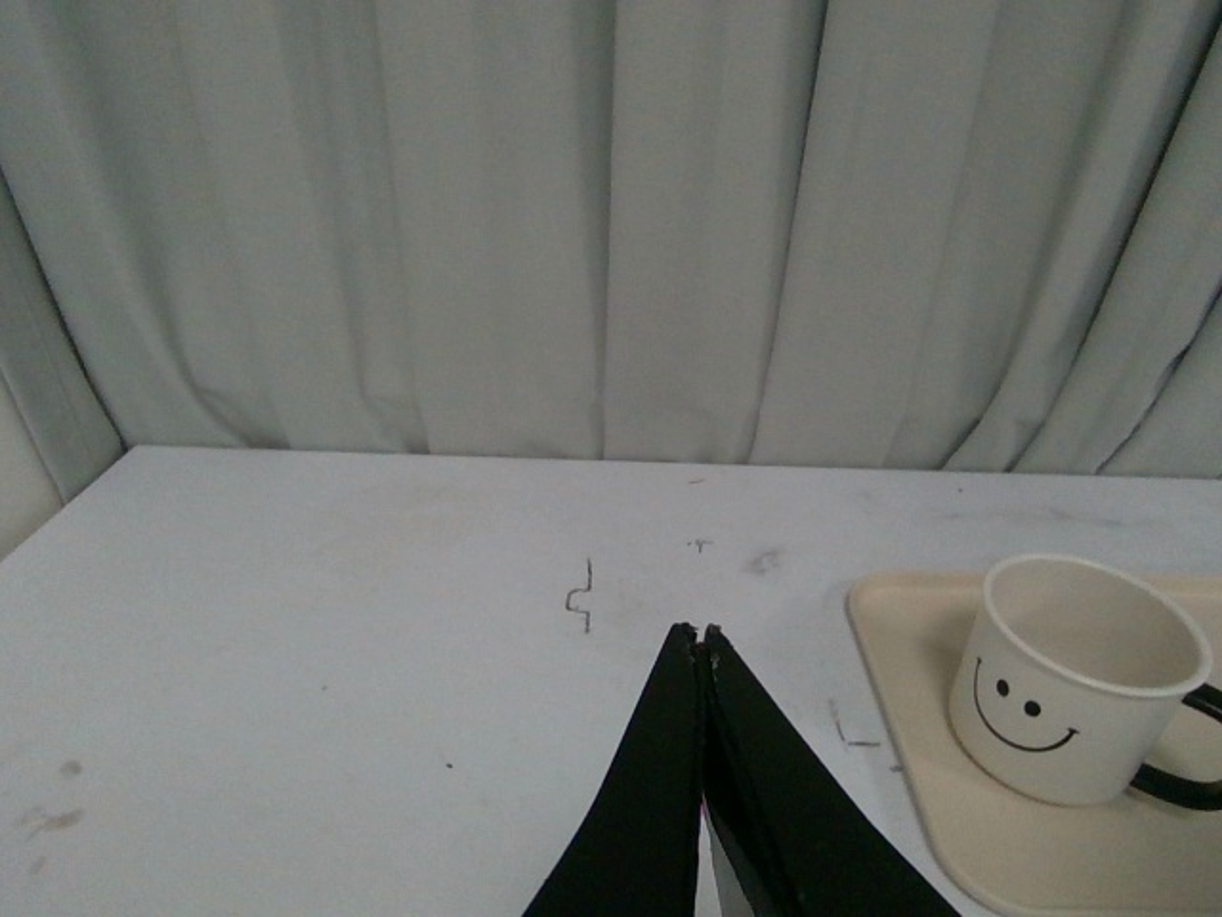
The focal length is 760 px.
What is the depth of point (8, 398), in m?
0.506
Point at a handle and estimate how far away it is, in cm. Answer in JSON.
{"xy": [1194, 793], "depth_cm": 34.0}
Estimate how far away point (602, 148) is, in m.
0.461
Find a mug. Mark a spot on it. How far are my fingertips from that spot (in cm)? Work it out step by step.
Where the fingertips would meet: at (678, 629), depth ~ 10.2 cm
Mug: at (1100, 698), depth ~ 30.6 cm
Ahead = object depth - fingertip depth = 30.6 - 10.2 = 20.4 cm
Right of the fingertips ~ 19.0 cm
Down from the fingertips ~ 7.2 cm
Straight-line distance = sqrt(ahead**2 + right**2 + down**2) = sqrt(20.4**2 + 19.0**2 + 7.2**2) = 28.8 cm
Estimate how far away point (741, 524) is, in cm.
54.4
